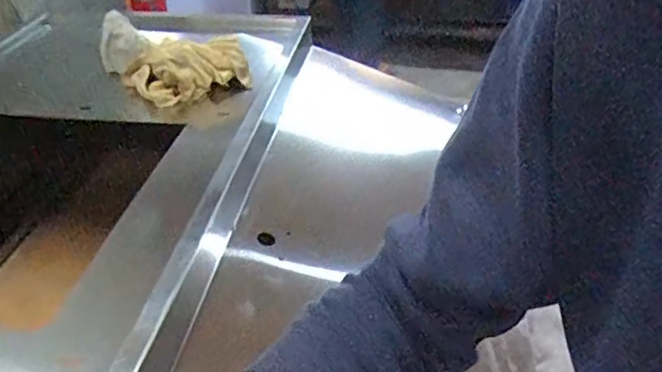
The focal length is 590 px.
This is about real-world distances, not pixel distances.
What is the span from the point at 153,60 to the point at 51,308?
454 mm

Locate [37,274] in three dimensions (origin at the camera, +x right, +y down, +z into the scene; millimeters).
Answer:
(-444, 134, 887)

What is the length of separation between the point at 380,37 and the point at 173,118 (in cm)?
225.5

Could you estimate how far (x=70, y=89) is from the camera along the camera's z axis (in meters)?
1.231

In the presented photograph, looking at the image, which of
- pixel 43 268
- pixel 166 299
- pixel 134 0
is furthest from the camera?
pixel 134 0

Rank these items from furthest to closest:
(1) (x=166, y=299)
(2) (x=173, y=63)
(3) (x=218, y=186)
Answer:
(2) (x=173, y=63) > (3) (x=218, y=186) > (1) (x=166, y=299)

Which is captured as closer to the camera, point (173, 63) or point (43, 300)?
point (173, 63)

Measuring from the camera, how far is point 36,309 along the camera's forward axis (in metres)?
0.917

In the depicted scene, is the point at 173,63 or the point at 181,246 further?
the point at 173,63

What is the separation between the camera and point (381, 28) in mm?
2861

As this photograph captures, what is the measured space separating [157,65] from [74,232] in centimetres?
30.5

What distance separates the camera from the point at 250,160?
2.149 ft

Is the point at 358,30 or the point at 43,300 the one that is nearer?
the point at 43,300

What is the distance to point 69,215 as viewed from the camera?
33.88 inches

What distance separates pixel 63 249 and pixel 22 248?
2.42 inches

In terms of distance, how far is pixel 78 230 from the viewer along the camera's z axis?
0.887 metres

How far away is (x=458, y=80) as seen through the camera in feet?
9.432

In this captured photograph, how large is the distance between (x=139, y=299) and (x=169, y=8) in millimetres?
1853

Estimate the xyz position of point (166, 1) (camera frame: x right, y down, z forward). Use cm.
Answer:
(-58.7, -65.8, 209.1)

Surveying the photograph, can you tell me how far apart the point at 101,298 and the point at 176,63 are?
1.115 ft

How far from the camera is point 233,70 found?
77.2cm

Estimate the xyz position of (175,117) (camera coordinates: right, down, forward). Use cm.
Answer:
(-20.4, -9.0, 76.9)

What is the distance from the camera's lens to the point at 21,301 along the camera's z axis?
896mm
